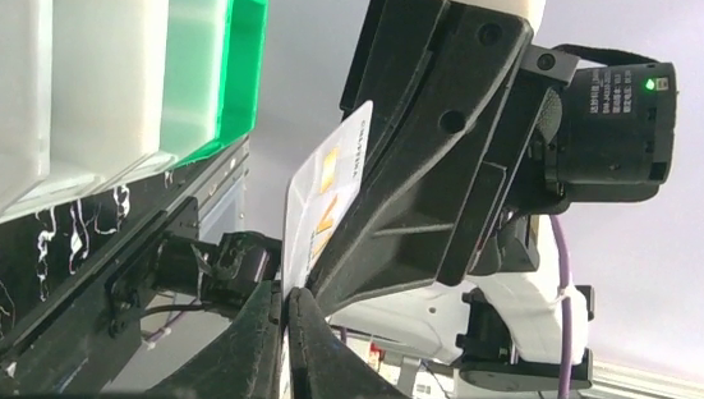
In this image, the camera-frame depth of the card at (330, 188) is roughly 14.8 cm.
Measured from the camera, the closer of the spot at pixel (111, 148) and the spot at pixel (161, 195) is the spot at pixel (111, 148).
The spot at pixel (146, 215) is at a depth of 56.5 cm.
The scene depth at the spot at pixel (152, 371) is 64.3 cm.
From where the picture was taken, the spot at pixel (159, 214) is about 59.2 cm away.
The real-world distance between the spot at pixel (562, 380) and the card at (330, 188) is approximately 35.3 cm.
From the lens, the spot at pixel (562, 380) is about 42.8 cm away.
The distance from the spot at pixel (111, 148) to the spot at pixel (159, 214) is 22.8 cm.
